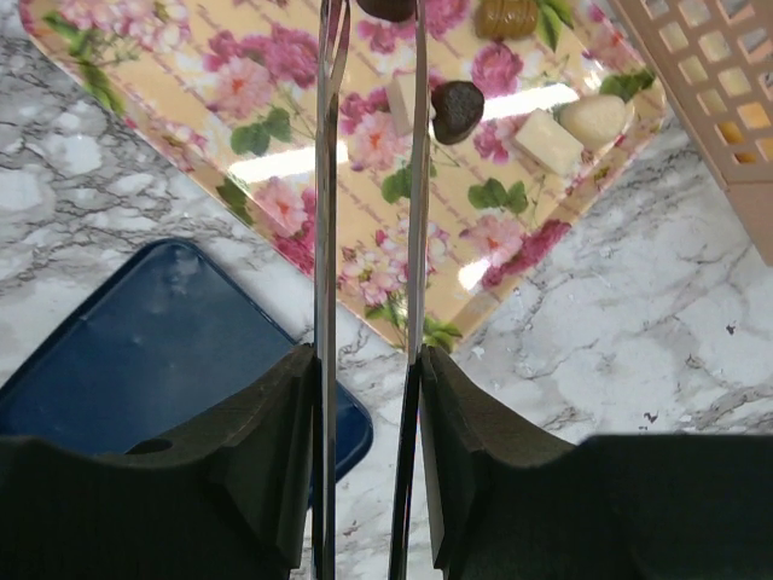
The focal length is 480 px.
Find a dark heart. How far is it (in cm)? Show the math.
Pixel: (457, 106)
Edge pixels: (457, 80), (460, 141)
Size in pixels = √((460 − 457)² + (141 − 80)²) = 61 px
Physical size ≈ 3.2 cm
Distance = focal length × physical size / size in pixels = 480 × 3.2 / 61 = 25.2 cm
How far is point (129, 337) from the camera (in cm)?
28.9
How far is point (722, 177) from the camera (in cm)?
28.5
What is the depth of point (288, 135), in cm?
26.7
